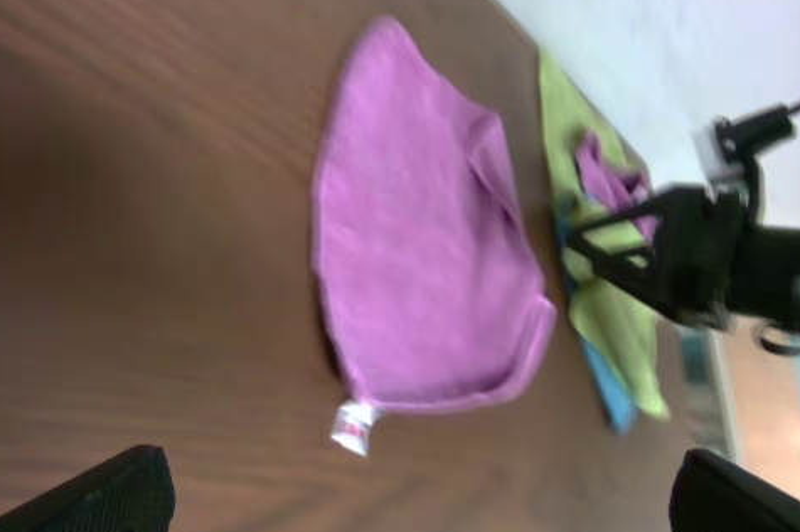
Could you estimate how far the purple cloth at column 437, row 307 is from the fingertips of the gripper? around 33 cm
Along the gripper's pointing direction, would the white tag lie beyond a 40 cm advance? no
how far sideways is the white tag from the tool tip left by 4 cm
